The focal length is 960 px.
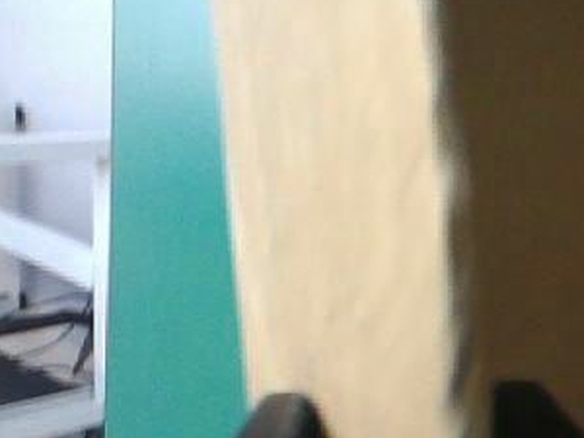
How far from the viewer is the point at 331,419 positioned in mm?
109

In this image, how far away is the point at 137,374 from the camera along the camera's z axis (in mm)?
604

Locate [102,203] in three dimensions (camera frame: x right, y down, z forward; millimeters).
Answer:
(-438, -37, 2308)

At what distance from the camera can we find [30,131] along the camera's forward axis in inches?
106.99

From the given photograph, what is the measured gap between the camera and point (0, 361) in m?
2.368

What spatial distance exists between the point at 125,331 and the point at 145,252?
2.42 inches

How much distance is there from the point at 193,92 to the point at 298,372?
0.419 metres

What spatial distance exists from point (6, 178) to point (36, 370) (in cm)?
71.5

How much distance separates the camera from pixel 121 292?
0.615m

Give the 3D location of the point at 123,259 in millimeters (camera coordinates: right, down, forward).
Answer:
(-103, 25, 609)

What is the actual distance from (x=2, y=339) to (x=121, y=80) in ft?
6.619

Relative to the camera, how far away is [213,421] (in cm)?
53.0

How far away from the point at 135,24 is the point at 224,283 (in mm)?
169

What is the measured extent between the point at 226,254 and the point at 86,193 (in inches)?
78.50

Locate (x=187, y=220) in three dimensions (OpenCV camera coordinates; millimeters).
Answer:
(-57, 1, 539)

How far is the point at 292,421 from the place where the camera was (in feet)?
0.348

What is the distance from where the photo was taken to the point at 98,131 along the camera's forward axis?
2372 mm

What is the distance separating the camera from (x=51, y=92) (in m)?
2.604
